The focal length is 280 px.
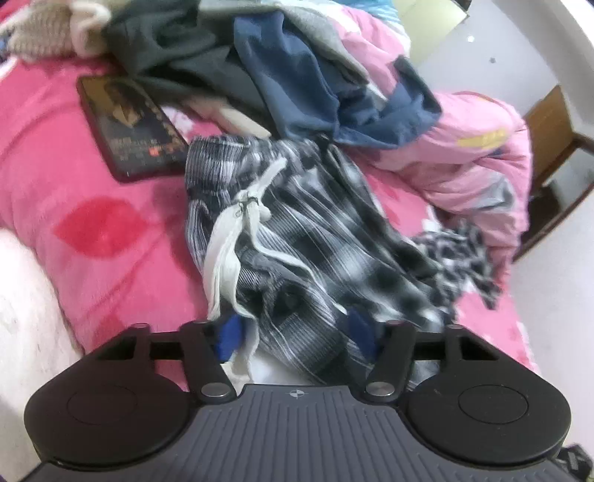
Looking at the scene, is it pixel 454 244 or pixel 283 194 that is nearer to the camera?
pixel 283 194

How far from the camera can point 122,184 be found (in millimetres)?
152

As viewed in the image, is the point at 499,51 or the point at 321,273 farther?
the point at 499,51

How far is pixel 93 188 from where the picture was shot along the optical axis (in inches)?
5.31

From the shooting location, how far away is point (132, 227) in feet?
0.459

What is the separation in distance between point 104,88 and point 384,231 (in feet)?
1.121

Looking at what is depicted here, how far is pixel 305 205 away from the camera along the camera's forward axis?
0.816 feet

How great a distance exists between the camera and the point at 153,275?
134 mm

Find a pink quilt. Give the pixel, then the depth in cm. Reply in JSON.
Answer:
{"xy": [475, 148], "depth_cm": 51.5}

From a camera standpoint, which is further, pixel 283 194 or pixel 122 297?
pixel 283 194

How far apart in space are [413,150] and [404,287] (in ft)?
1.105

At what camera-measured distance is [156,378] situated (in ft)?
0.198

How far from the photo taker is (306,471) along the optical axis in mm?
38

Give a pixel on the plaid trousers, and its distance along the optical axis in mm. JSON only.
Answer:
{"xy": [297, 237], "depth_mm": 217}

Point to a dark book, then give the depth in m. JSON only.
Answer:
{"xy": [130, 122], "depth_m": 0.182}

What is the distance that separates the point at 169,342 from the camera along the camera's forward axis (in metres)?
0.083

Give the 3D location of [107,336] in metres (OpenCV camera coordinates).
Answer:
(-0.089, 0.043, 0.102)

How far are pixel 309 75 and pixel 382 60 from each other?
274 mm

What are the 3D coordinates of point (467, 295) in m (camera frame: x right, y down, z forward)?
(0.334, 0.102, 0.472)

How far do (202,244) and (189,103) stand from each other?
18.6cm
